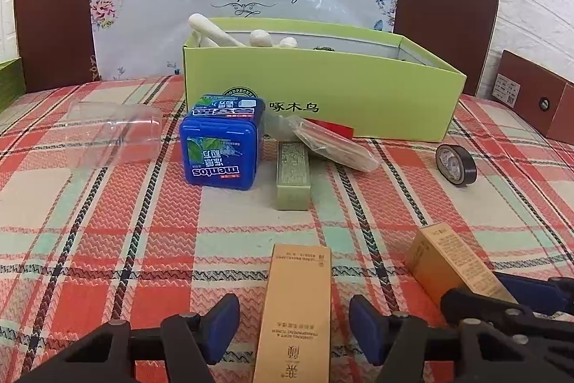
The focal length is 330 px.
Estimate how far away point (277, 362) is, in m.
0.12
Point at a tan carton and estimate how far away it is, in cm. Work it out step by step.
Pixel: (293, 320)
Edge pixels: (261, 316), (330, 320)
Span in pixels = sqrt((330 - 261)^2 + (320 - 316)^2) = 69 px
Actual span ≈ 2.9 cm
Distance = focal length * actual span / span in pixels = 330 * 2.9 / 69 = 13.9 cm
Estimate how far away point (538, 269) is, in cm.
20.4
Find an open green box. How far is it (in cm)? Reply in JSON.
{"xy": [321, 93], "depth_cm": 27.5}
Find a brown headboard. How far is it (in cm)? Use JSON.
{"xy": [51, 19], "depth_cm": 32.9}
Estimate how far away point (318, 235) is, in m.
0.21
